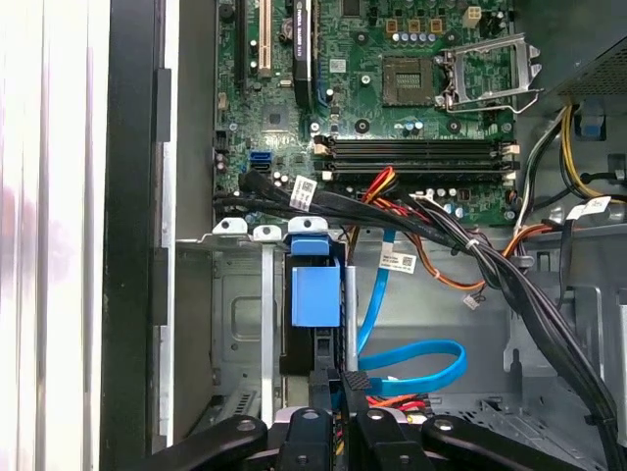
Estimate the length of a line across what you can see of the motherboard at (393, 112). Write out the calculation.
Actual size ≈ 24.1 cm
Opposite edges: (217, 112), (512, 112)
Size in pixels = 512 - 217 = 295 px
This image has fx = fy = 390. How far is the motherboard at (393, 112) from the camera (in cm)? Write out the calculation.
Distance from the camera = focal length · actual size / size in pixels = 390 · 24.1 / 295 = 31.9 cm
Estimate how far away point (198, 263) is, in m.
0.28
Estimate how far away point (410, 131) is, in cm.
31.6
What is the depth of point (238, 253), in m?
0.33
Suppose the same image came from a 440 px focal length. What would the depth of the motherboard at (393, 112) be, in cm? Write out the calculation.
Distance from the camera = focal length · actual size / size in pixels = 440 · 24.1 / 295 = 35.9 cm
